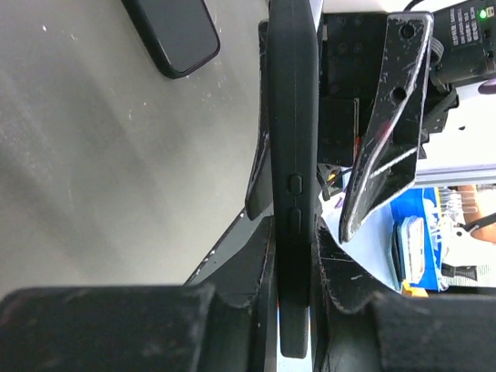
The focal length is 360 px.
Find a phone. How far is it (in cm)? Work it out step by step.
Position in the image: (294, 124)
Edge pixels: (272, 171), (316, 171)
Size in pixels = 316 − 272 = 44 px
Real size ≈ 1.2 cm
Depth = focal length × real size / size in pixels = 360 × 1.2 / 44 = 9.8 cm
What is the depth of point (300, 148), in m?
0.09
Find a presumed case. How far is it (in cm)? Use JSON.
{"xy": [165, 10], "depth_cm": 26.0}
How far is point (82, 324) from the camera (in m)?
0.03
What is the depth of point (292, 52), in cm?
8.2
